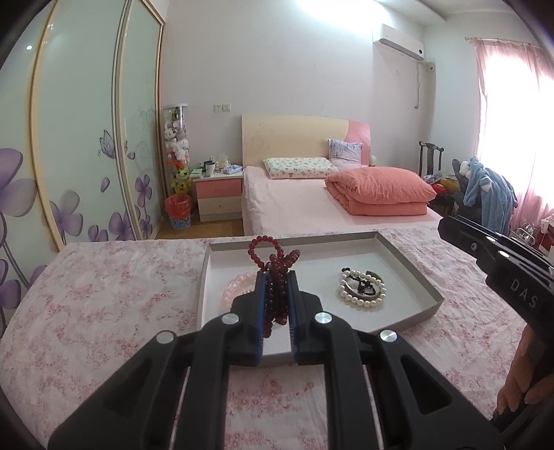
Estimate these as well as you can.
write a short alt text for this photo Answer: a white tray of beaded jewelry in a bedroom, with a black gripper reaching over it.
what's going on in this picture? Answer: a black gripper is holding up a dark red beaded strand over a white tray with more beaded pieces in it, in a bedroom with a pink bed and a flowery wardrobe.
distance the point at x=104, y=294 and the shallow white tray at x=326, y=259
Give it in m. Format: JSON Answer: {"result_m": 0.39}
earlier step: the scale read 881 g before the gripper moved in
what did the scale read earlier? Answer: 881 g
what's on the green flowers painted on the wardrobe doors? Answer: the flowers are purple, not green
I want to know how far the shallow white tray at x=326, y=259 is from the camera. Give it in m. Format: JSON Answer: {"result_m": 0.37}
I'm trying to tell which is farther from the camera, the point at x=104, y=294 or the point at x=323, y=326. Format: JSON Answer: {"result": "point at x=104, y=294"}
What distance separates the point at x=393, y=154 from the camera, in m? Format: JSON Answer: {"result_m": 2.48}
